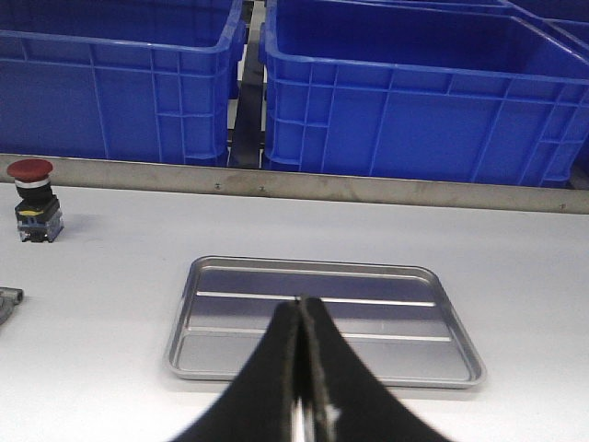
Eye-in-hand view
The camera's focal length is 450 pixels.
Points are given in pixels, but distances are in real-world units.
The spot at (144, 74) and the spot at (328, 128) are 22 cm apart.
The real-world distance between the spot at (237, 109) and the spot at (93, 295) is approximately 42 cm.
The distance from the camera to the spot at (93, 295) is 40 cm.
The z-distance from the camera to the spot at (144, 74) is 51 cm.
Seen from the camera, the spot at (237, 109) lies at a depth of 73 cm.
Taking depth into account, the spot at (535, 22) and the spot at (370, 240) are 52 cm apart.
In this photo, of the spot at (370, 240) and the spot at (535, 22), the one closer to the camera is the spot at (370, 240).
The camera sees the spot at (295, 44) at a depth of 79 cm.
